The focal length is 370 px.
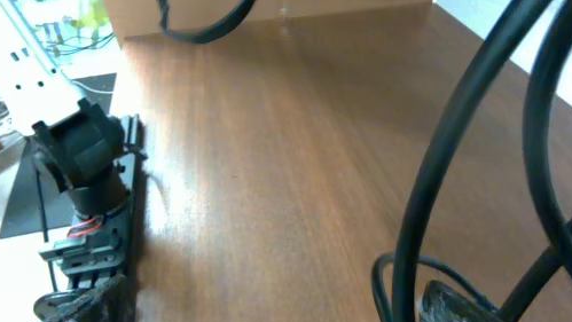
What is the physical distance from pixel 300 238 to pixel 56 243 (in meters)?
0.288

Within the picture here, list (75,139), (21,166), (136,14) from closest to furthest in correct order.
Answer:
(75,139)
(136,14)
(21,166)

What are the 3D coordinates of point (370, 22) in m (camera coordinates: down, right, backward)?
(-0.344, 0.210, -0.930)

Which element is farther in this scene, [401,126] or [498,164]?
[401,126]

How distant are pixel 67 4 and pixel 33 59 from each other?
253.4 cm

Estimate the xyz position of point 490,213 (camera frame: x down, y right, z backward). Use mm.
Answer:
(70, 270, -494)

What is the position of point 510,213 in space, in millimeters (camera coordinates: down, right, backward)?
(70, 298, -494)

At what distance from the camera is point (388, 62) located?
2.579 feet

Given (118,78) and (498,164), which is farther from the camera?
(118,78)

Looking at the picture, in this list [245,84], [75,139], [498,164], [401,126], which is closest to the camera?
[75,139]

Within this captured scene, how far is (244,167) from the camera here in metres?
0.561

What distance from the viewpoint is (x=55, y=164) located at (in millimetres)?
371

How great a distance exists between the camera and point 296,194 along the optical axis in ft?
1.710

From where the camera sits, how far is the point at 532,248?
0.455m

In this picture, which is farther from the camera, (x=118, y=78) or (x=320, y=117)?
(x=118, y=78)

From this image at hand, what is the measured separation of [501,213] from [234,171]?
372mm

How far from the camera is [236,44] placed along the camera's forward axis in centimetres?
85.4

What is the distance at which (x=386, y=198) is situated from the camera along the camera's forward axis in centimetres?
51.3

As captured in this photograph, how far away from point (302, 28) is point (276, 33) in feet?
0.221

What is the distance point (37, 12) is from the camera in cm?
237.5

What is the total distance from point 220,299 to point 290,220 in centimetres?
13.4

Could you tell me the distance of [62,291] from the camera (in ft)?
1.286

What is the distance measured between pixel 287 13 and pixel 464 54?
1.412ft
